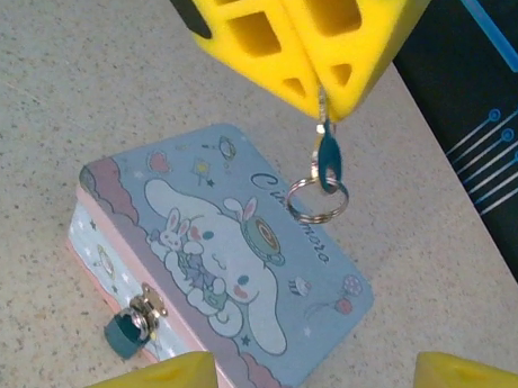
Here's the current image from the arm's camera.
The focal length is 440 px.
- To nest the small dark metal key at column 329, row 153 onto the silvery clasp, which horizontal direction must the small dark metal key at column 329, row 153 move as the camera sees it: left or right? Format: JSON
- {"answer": "left"}
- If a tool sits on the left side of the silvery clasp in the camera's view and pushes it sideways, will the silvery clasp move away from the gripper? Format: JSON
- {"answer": "no"}
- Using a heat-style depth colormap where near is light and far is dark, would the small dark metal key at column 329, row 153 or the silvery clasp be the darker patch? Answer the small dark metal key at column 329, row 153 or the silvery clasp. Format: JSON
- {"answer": "the silvery clasp"}
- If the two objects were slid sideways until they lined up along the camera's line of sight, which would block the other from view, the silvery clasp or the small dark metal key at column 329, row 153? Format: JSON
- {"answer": "the small dark metal key"}
